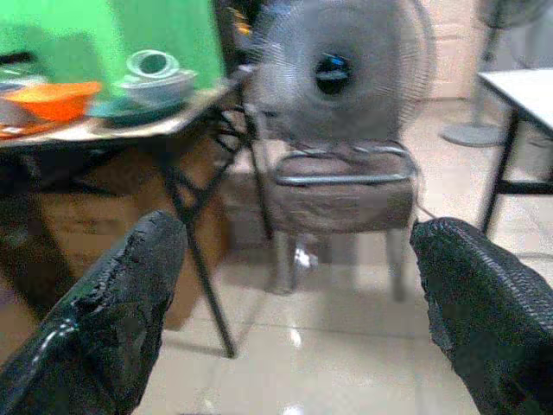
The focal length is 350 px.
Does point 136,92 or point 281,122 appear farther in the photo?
point 281,122

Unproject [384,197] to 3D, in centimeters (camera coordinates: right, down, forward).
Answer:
(25.7, -1.6, 83.4)

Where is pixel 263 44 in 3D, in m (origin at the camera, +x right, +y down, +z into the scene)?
(-0.031, -0.384, 0.841)

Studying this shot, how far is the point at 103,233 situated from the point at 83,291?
0.95 meters

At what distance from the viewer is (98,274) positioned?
0.214ft

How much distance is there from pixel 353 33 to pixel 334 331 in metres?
0.74

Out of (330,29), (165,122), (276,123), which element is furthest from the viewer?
(276,123)

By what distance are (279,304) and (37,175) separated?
0.75 metres

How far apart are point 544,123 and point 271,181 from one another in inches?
24.18

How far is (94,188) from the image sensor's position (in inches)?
33.69

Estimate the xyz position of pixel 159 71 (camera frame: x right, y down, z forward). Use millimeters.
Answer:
(-237, -270, 710)

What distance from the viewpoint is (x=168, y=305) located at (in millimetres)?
86

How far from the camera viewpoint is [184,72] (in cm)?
70.1

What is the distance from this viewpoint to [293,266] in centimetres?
108.1

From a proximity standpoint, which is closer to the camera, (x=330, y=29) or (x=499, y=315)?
(x=499, y=315)

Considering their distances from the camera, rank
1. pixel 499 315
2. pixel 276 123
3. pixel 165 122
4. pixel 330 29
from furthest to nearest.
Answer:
1. pixel 276 123
2. pixel 330 29
3. pixel 165 122
4. pixel 499 315

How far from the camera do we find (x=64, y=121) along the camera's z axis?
74.0 centimetres

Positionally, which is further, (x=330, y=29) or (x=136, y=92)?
(x=330, y=29)

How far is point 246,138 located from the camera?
1107 mm

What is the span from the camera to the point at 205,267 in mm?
814

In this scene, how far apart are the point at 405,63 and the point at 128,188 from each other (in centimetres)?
70.7

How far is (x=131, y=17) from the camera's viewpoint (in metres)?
0.82
